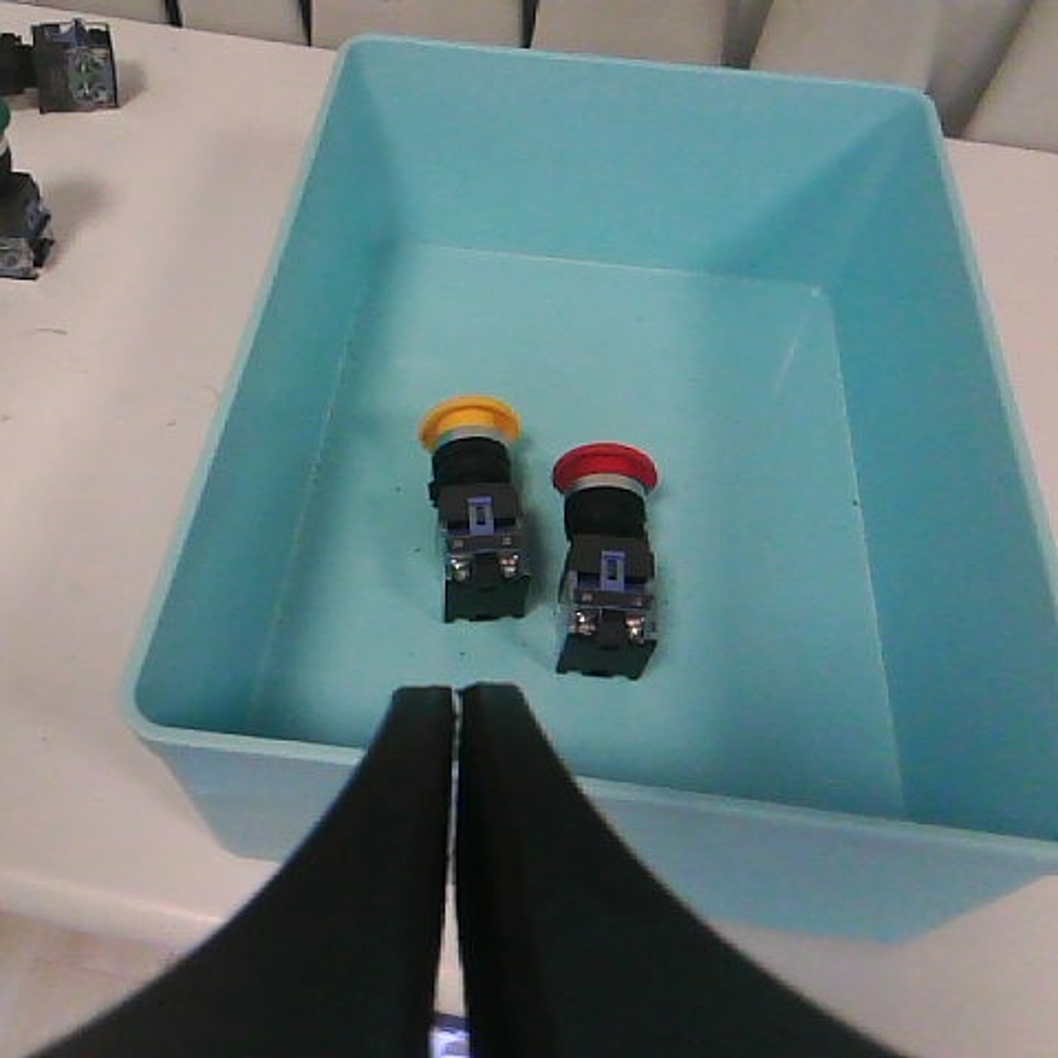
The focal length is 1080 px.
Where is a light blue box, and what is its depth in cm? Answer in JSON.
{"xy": [307, 329], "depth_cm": 40.3}
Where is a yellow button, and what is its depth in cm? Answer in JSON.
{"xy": [472, 472], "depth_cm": 38.4}
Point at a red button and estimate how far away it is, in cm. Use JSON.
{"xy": [602, 532], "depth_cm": 37.0}
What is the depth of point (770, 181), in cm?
47.0
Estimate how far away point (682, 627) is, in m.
0.390
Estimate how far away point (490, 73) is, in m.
0.450
